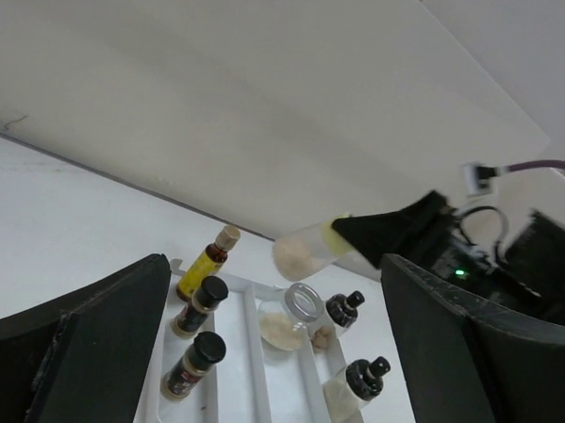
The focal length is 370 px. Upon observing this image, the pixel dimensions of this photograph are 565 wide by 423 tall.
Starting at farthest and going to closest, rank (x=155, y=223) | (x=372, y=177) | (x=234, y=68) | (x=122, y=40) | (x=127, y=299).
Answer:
(x=372, y=177) > (x=155, y=223) > (x=234, y=68) > (x=122, y=40) > (x=127, y=299)

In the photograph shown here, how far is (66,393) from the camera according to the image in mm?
80

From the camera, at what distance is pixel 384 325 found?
0.892 m

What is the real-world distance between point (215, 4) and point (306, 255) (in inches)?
16.46

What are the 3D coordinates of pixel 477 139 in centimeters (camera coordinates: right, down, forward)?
(44.9, -16.5, 84.0)

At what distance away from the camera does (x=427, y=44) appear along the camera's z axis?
2.230ft

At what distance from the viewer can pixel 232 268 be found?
72.0 cm

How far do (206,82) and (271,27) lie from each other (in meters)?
0.143

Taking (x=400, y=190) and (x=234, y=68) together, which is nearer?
(x=234, y=68)

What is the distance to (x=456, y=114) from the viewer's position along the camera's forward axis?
2.582ft

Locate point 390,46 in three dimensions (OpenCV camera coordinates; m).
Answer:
(0.195, -0.299, 0.669)

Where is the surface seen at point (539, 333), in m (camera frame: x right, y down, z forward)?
(0.047, 0.022, 0.065)

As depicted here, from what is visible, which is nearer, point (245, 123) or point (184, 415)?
point (184, 415)

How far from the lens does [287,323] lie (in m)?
0.642

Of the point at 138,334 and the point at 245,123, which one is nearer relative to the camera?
the point at 138,334

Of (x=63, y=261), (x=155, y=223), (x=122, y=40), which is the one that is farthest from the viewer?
(x=155, y=223)

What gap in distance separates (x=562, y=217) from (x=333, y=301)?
24.50 inches

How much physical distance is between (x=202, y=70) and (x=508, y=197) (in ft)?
2.753

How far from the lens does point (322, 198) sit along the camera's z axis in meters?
0.860

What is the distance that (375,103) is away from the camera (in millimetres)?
735

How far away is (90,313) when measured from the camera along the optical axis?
0.089m

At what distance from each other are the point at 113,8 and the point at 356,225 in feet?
1.585

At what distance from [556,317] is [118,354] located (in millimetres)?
355
